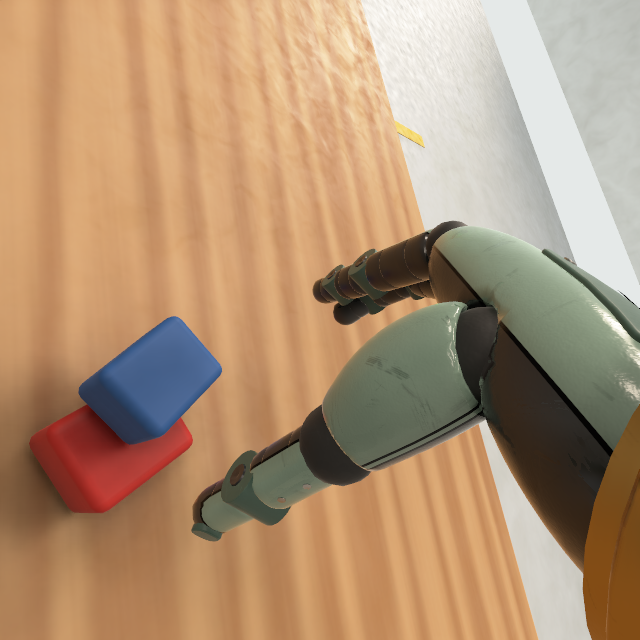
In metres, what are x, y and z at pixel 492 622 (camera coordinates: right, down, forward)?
(0.183, 0.320, 0.449)

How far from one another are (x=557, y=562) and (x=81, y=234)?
8.437ft

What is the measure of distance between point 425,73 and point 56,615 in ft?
11.323

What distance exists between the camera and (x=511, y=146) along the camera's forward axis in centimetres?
395.4

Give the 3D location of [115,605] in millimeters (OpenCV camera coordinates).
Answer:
(-112, 156, 232)

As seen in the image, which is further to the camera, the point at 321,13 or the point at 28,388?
the point at 321,13

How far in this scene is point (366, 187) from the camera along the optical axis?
0.548 meters

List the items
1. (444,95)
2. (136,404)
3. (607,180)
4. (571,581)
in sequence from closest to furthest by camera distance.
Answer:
(136,404)
(571,581)
(444,95)
(607,180)

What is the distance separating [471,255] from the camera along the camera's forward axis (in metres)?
0.092

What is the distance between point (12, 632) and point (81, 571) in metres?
0.034

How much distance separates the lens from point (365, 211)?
0.529 m

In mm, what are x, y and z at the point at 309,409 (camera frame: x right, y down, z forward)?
(-9, 78, 368)

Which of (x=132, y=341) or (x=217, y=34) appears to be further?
(x=217, y=34)

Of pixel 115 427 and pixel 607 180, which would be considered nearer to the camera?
pixel 115 427

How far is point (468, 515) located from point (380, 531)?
153mm

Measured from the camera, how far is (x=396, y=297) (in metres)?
0.172

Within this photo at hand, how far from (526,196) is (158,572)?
4207mm

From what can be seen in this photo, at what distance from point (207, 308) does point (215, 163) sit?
14.3cm

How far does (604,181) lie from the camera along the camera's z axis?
7.040 m

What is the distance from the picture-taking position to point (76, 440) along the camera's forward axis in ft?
0.656

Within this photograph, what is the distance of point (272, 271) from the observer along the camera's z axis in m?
0.389

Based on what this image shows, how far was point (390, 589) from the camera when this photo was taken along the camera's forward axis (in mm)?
368

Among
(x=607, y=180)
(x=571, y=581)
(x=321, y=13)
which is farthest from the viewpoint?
(x=607, y=180)
